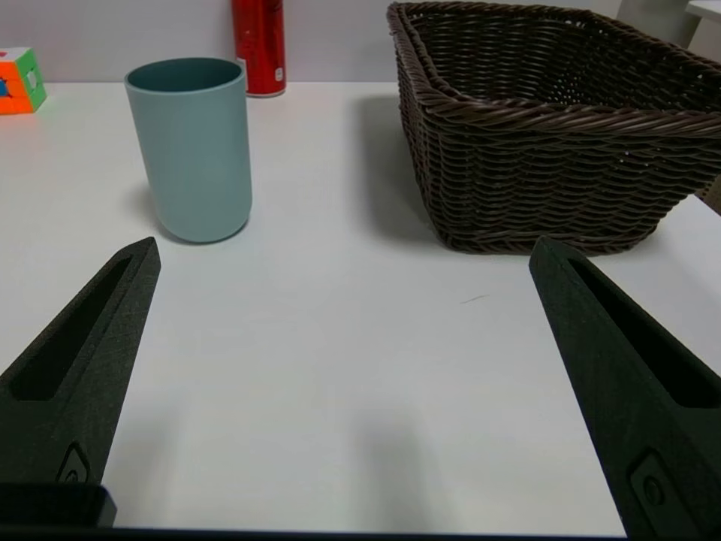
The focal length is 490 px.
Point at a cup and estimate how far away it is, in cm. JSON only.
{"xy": [192, 150], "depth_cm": 28.7}
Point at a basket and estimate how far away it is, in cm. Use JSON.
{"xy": [568, 142], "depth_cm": 25.3}
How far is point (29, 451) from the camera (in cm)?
6.9
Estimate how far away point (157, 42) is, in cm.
58.8
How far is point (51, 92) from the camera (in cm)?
58.4
